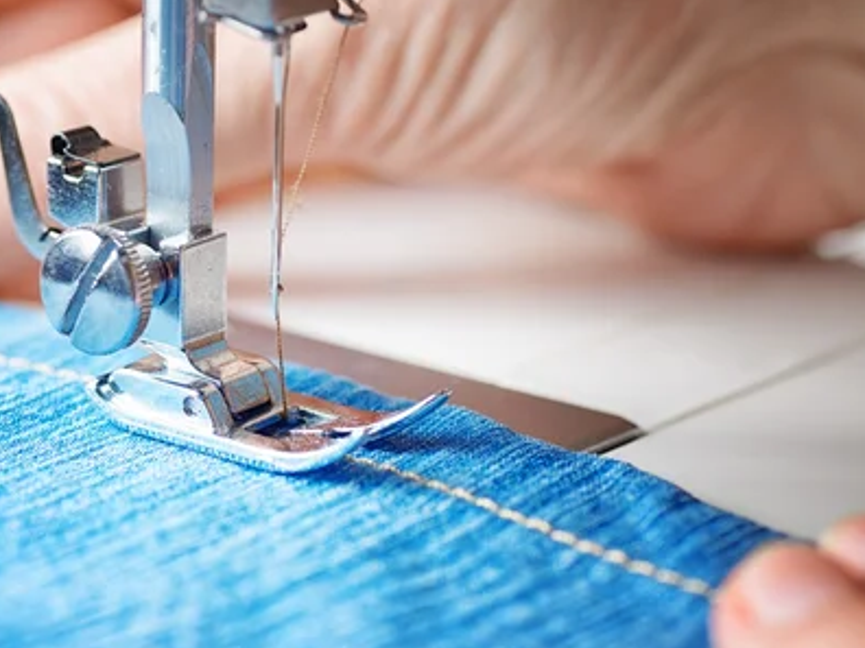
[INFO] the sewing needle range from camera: 10 inches
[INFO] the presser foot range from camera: 10 inches
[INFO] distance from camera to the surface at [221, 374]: 10 inches
